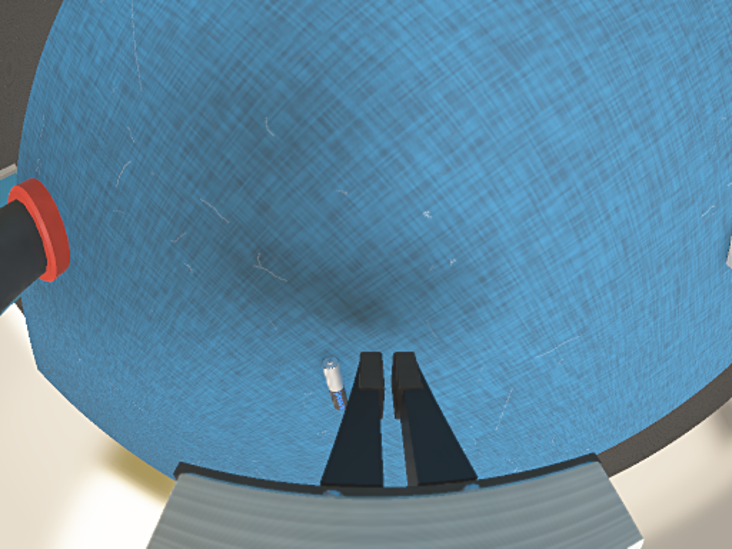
the battery at <335, 382>–the point at <113, 273> distance:
175 mm.
farther one between the battery at <335, 382> and the point at <372, 243>:
The battery at <335, 382>.
the point at <426, 69> or the point at <113, 273> in front:
The point at <426, 69>.
true distance the point at <426, 69> to the point at <379, 346>:
139 mm.
depth to the point at <386, 365>:
177 mm.
the point at <109, 308> distance from lens:
189 mm.
more remote of the point at <379, 346> and the point at <185, 438>:
The point at <185, 438>.
Euclidean the point at <185, 438>–the point at <109, 308>:
216 mm.
